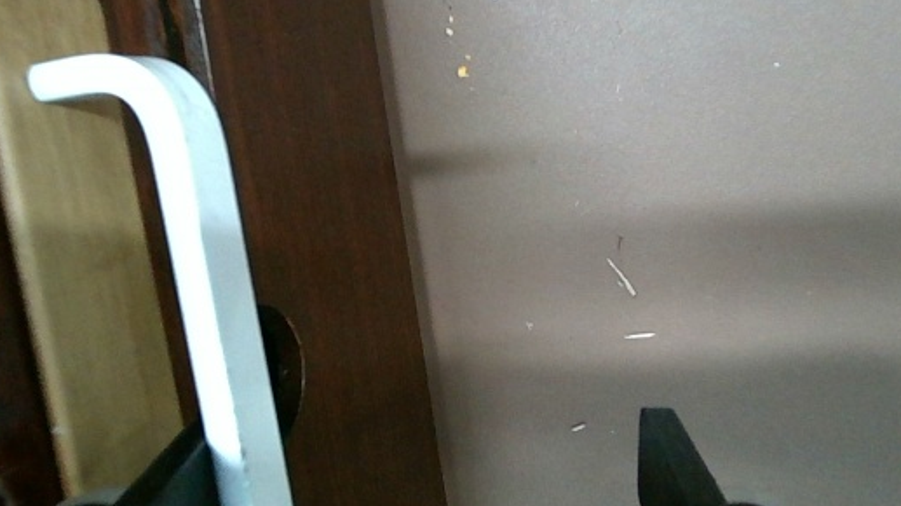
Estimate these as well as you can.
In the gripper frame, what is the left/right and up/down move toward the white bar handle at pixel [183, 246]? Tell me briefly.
Slide 4.4 centimeters left and 5.1 centimeters up.
